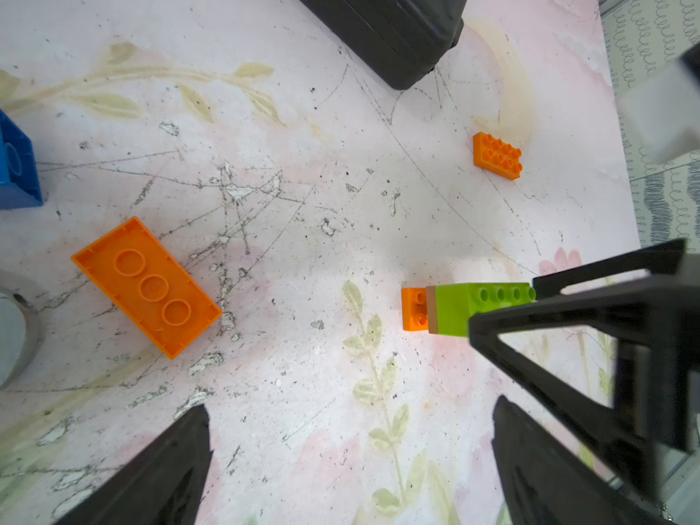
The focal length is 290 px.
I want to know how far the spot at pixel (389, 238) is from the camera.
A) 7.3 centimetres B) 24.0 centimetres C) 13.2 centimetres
B) 24.0 centimetres
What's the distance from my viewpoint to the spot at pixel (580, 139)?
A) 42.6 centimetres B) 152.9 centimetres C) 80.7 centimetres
A) 42.6 centimetres
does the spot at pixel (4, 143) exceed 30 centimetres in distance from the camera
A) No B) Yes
A) No
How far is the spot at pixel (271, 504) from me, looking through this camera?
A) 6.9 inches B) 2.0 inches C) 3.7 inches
A) 6.9 inches
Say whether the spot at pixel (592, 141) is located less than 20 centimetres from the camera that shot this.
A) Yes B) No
B) No
